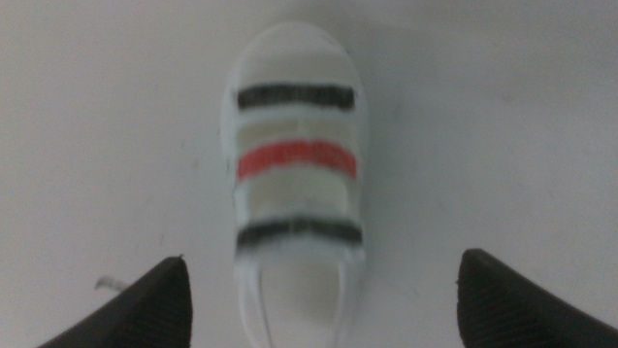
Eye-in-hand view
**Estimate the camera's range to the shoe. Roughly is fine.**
6 in, roughly.

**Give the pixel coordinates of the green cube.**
I can't tell, because I don't see any green cube.

